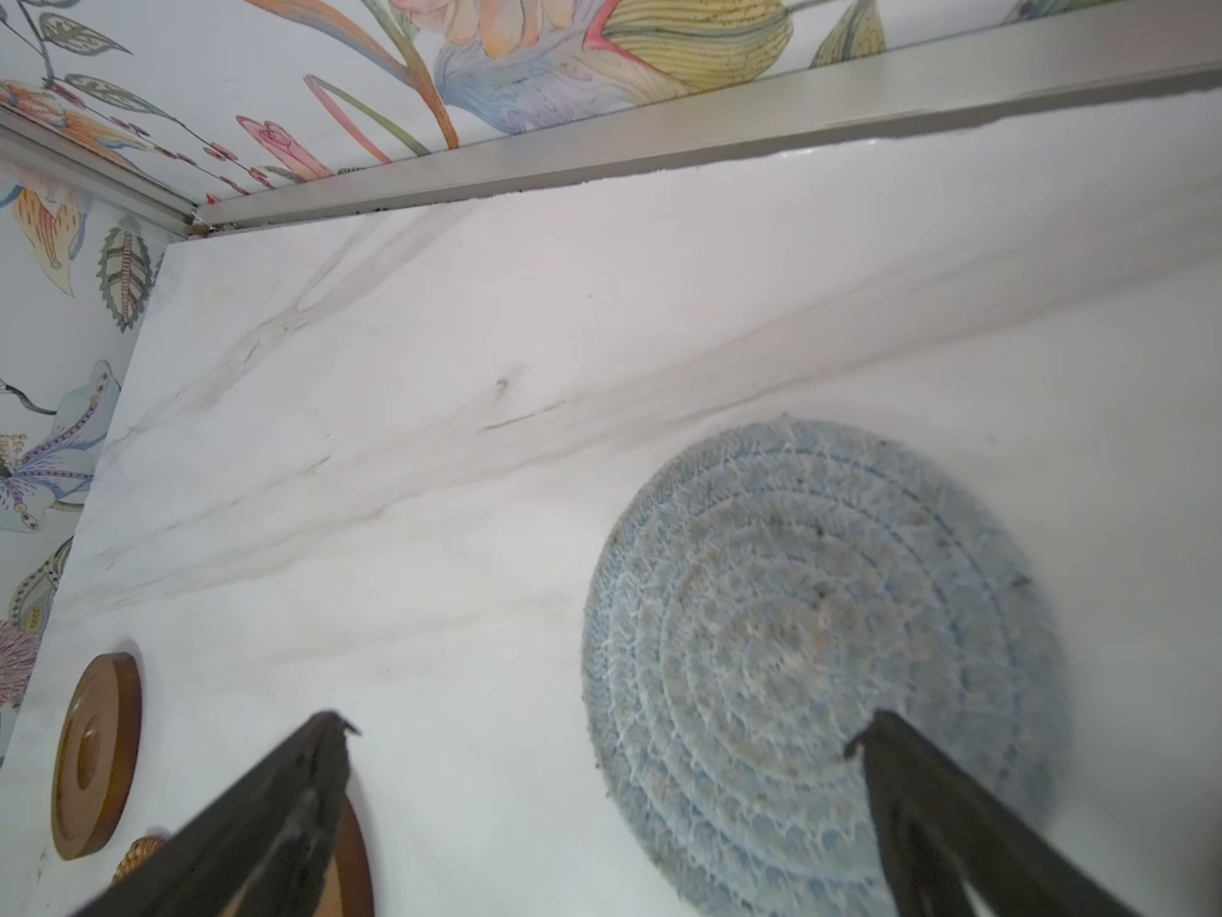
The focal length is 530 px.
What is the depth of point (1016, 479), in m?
0.107
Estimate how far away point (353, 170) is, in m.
0.355
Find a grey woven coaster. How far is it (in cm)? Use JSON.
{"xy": [818, 650], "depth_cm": 12.1}
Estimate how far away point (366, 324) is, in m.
0.267
